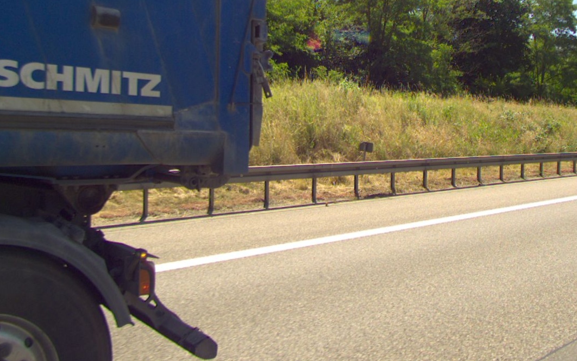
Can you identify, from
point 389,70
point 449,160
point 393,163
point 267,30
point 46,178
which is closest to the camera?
point 46,178

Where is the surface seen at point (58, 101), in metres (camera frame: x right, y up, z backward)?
(-0.87, 0.29, -2.08)

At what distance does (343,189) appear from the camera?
43.0ft

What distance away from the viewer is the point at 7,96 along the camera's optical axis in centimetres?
199

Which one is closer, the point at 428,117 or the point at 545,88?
the point at 428,117

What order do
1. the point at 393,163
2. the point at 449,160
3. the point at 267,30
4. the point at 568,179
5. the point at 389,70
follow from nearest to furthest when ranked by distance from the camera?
the point at 393,163
the point at 449,160
the point at 568,179
the point at 267,30
the point at 389,70

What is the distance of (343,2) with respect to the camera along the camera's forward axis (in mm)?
3134

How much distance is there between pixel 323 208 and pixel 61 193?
8.50 meters

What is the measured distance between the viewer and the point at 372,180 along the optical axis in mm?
14202

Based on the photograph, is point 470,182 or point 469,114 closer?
point 470,182

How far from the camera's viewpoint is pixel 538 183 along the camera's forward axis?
52.5 ft

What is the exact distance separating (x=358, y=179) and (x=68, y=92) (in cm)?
1220

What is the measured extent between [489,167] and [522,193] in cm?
554

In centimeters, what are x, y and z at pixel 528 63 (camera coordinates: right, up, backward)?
(2357, 1095, -5118)

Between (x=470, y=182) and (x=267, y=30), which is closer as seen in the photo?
(x=470, y=182)

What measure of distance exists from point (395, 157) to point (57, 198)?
14572mm

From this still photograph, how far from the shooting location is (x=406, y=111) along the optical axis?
19.4 metres

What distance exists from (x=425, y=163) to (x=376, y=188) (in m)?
2.01

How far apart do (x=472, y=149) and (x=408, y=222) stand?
10.5 meters

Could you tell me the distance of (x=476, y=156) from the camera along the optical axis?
52.1 ft

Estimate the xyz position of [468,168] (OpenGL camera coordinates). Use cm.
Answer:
(582, 36, -1721)

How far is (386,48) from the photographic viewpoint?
3280 cm

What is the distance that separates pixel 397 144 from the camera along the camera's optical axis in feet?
55.7
